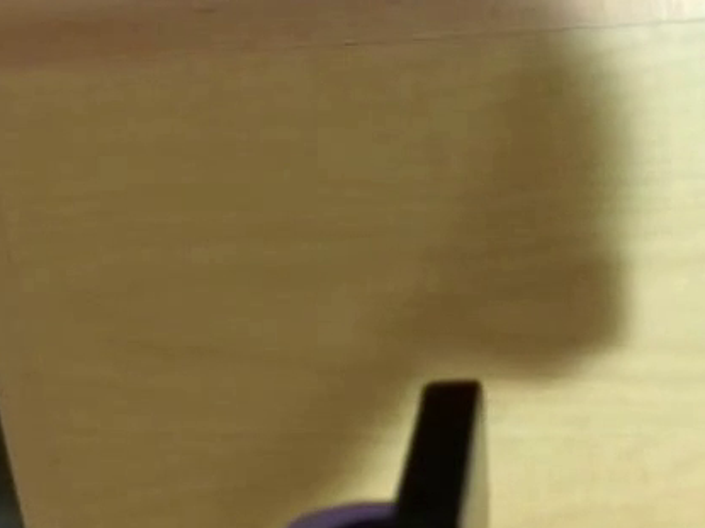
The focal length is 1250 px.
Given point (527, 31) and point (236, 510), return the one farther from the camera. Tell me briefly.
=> For point (527, 31) versus point (236, 510), the deeper object is point (236, 510).
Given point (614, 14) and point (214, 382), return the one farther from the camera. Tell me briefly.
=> For point (614, 14) versus point (214, 382), the deeper object is point (214, 382).
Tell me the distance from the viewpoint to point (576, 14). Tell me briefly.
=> Seen from the camera, point (576, 14) lies at a depth of 16.2 inches.
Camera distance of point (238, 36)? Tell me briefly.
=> From the viewpoint of this photo, point (238, 36) is 17.3 inches away.
